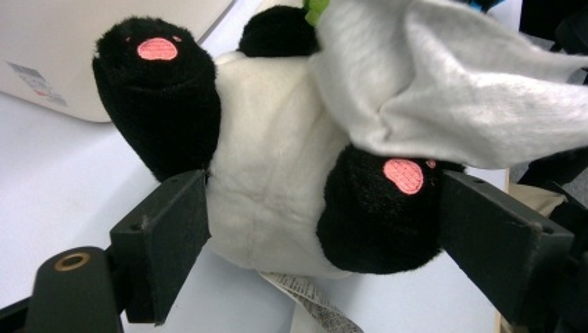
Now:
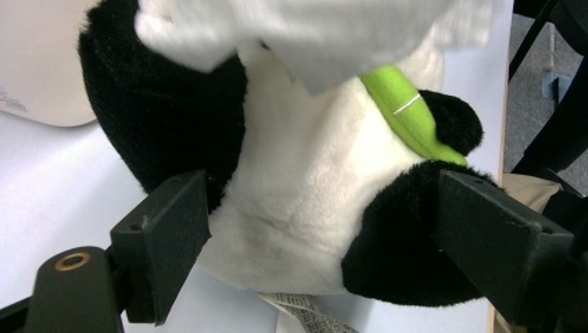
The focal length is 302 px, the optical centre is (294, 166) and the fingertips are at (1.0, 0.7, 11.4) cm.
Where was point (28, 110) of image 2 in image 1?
[68, 105]
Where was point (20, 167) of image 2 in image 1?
[56, 157]
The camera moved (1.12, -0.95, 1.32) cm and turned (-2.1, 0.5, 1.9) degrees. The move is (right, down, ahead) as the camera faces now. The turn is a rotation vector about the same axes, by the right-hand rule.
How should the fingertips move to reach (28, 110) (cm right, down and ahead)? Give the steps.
Same point in image 1: (68, 105)
Lens distortion: small
Without the rotation = (68, 105) rotated by (2.1, -0.5, -1.9) degrees = (60, 101)
Shift in x = 60 - 28 = 32 px
Pixels from centre = 60 - 294 = -234 px
Depth = (focal length * move right - pixels from centre * move ahead) / shift = (302 * 1.12 - (-234) * 1.32) / 32 = (338.24 - (-308.88)) / 32 = 647.12 / 32 = 20.2 cm
Right of the camera ≈ -18.0 cm
Down from the camera ≈ -3.8 cm
From the fingertips = (right, down, depth) - fingertips = (-18.0, -3.8, 20.2) - (1.0, 0.7, 11.4) = (-19.0, -4.5, 8.8) cm
Between the fingers? no
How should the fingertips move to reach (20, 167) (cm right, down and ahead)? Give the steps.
Same point in image 1: (56, 157)
Lens distortion: small
Without the rotation = (56, 157) rotated by (2.1, -0.5, -1.9) degrees = (51, 154)
Shift in x = 51 - 20 = 31 px
Pixels from centre = 51 - 294 = -243 px
Depth = (focal length * move right - pixels from centre * move ahead) / shift = (302 * 1.12 - (-243) * 1.32) / 31 = (338.24 - (-320.76)) / 31 = 659 / 31 = 21.3 cm
Right of the camera ≈ -19.5 cm
Down from the camera ≈ 0.0 cm
From the fingertips = (right, down, depth) - fingertips = (-19.5, 0.0, 21.3) - (1.0, 0.7, 11.4) = (-20.5, -0.7, 9.9) cm
Between the fingers? no
